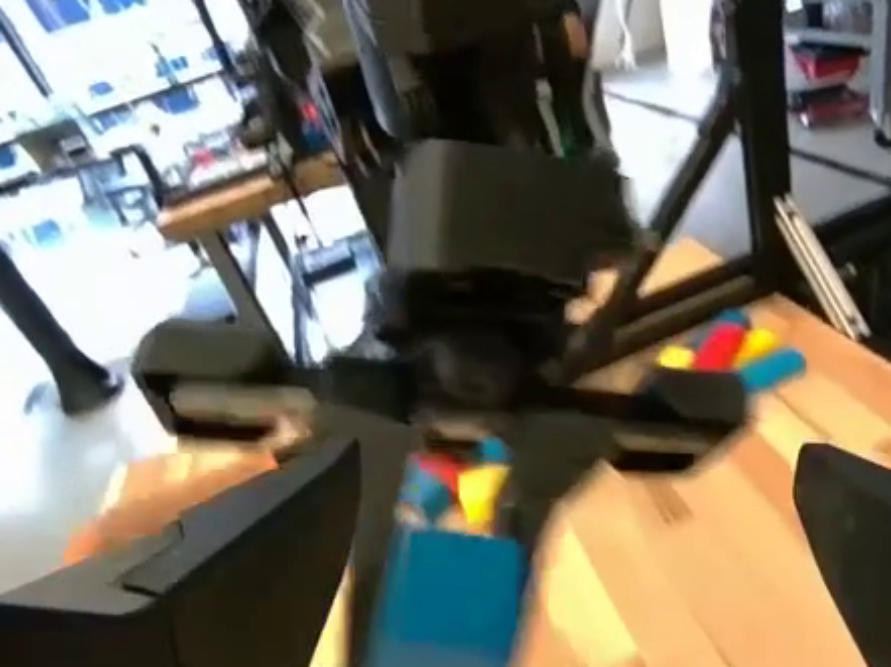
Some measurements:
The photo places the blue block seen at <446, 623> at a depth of 14.5cm.
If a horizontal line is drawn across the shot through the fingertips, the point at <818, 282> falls above it.
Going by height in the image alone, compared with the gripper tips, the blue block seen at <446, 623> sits lower.
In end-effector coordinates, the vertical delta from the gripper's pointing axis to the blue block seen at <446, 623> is 5.0cm down.
